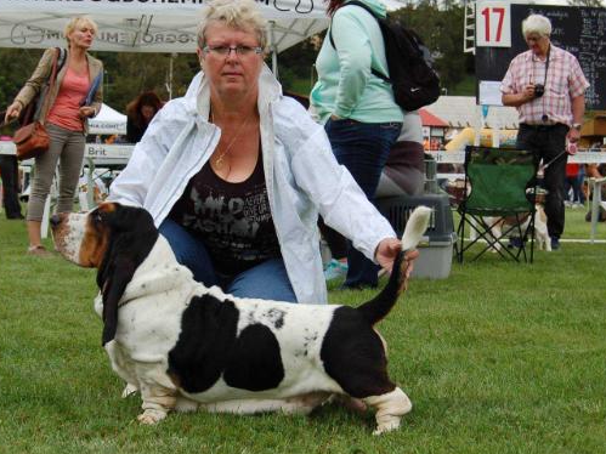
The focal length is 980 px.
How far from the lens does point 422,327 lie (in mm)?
5369

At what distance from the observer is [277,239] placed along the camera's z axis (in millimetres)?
3952

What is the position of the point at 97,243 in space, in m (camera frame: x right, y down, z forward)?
(-0.70, 0.06, 3.33)

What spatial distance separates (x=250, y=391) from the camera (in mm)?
3409

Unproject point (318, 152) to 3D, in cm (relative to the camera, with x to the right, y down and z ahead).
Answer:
(6, -29, 378)

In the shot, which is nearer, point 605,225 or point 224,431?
point 224,431

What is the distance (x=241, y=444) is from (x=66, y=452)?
0.55m

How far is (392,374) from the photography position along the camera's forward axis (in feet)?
13.8

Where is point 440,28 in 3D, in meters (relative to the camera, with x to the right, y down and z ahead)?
(9.43, -13.65, 67.93)

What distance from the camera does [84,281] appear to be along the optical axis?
7237mm

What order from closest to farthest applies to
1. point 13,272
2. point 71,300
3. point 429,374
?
point 429,374 < point 71,300 < point 13,272

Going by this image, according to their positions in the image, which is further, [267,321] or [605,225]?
[605,225]

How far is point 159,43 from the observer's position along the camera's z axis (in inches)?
583

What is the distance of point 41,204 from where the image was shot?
29.6ft

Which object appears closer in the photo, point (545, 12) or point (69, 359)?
point (69, 359)

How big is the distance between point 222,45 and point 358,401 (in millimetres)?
1401

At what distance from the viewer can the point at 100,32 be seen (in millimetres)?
14668

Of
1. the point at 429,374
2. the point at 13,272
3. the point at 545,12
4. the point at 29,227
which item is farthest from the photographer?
the point at 545,12

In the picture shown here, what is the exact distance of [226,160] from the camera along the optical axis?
12.9ft

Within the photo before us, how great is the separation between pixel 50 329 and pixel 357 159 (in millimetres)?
2369

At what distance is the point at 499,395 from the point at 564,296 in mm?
2950

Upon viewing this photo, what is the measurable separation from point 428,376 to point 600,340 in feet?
4.37

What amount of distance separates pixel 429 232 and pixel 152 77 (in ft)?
120
